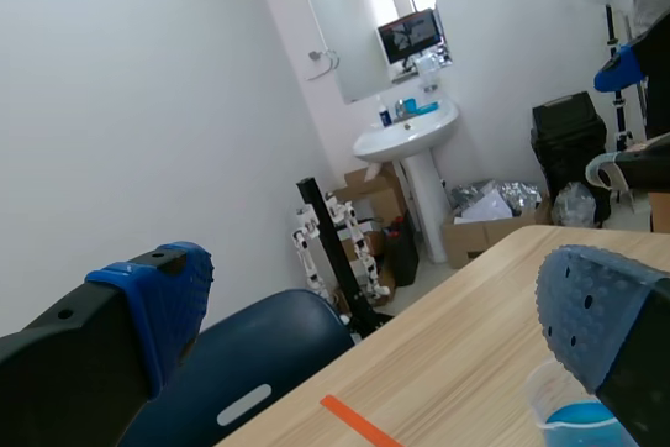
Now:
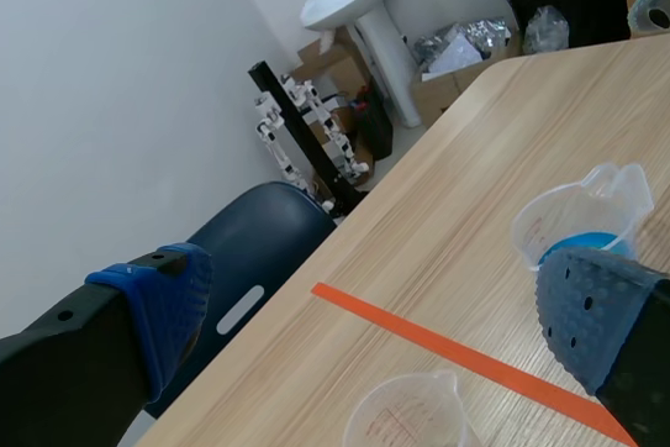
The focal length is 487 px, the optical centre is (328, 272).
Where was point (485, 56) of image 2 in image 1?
[516, 213]
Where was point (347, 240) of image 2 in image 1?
[363, 359]
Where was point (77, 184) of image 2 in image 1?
[119, 251]
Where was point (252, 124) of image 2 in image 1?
[289, 230]
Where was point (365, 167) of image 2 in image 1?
[387, 291]
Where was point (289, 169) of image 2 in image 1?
[314, 278]
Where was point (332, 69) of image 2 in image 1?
[372, 196]
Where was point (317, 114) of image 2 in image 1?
[351, 232]
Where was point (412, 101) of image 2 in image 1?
[441, 240]
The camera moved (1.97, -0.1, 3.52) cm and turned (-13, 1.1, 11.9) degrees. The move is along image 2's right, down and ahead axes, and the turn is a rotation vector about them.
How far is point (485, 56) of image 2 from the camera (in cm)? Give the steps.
Match in image 1: (516, 213)
Lens distortion: small
With the camera's turn undone = (516, 213) rotated by (13, -1.1, -11.9) degrees = (488, 57)
Parallax in x = 488 - 485 = 3 px, too small to triangulate
Depth ≈ 209.0 cm
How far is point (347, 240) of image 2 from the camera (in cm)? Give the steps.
Match in image 1: (363, 359)
Lens distortion: small
With the camera's turn undone = (363, 359) rotated by (13, -1.1, -11.9) degrees = (359, 240)
Parallax in x = 359 - 347 = 12 px
Pixels from centre = 359 - 328 = 31 px
Depth = (focal length · move right - pixels from centre · move ahead) / parallax = (487 · 1.97 - 31 · 3.52) / 12 = (959.39 - 109.12) / 12 = 850.27 / 12 = 70.9 cm
